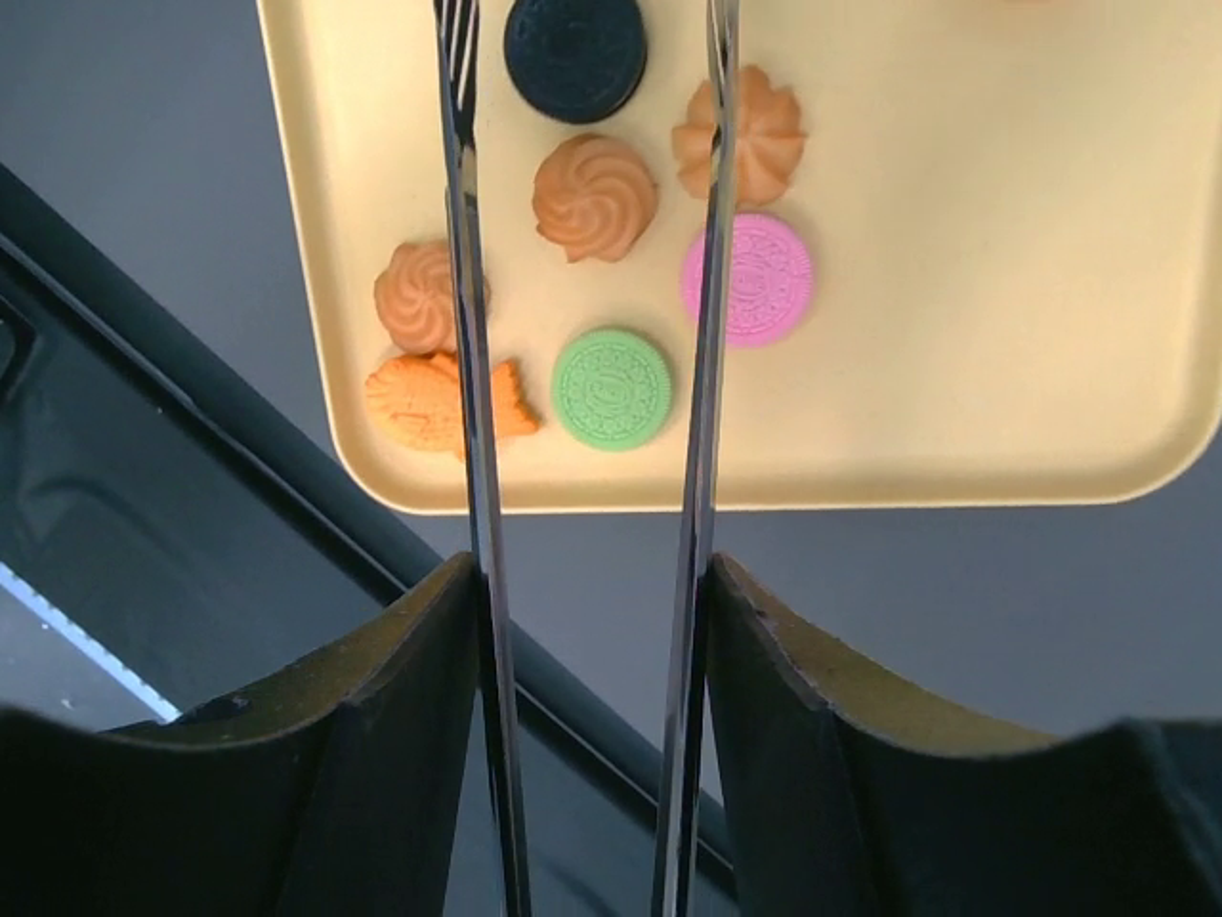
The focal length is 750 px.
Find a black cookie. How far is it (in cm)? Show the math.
Position in the image: (575, 52)
Edges: (506, 62), (644, 62)
Apparent size = 644 - 506 = 138 px
Physical size ≈ 4.4 cm
Depth = focal length · physical size / apparent size = 750 · 4.4 / 138 = 23.9 cm
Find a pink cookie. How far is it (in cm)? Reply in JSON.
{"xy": [770, 266], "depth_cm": 24.8}
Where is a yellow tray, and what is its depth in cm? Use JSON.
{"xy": [1003, 199], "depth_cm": 23.8}
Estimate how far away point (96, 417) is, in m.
0.32
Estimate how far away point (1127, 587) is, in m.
0.27
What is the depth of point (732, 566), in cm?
13.3
